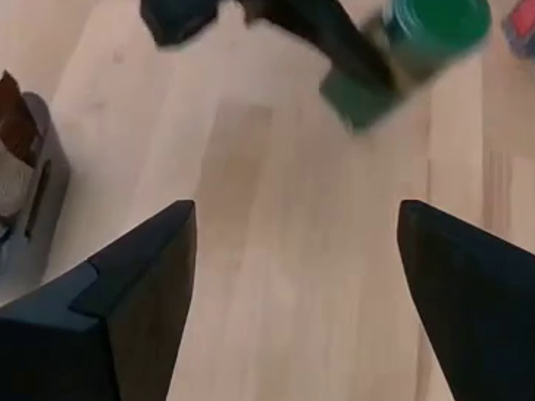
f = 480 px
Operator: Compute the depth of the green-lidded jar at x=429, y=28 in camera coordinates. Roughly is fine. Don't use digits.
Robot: one hundred ninety-four millimetres
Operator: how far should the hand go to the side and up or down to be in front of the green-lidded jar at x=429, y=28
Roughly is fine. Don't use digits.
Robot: sixty-two millimetres to the right, thirty-four millimetres up
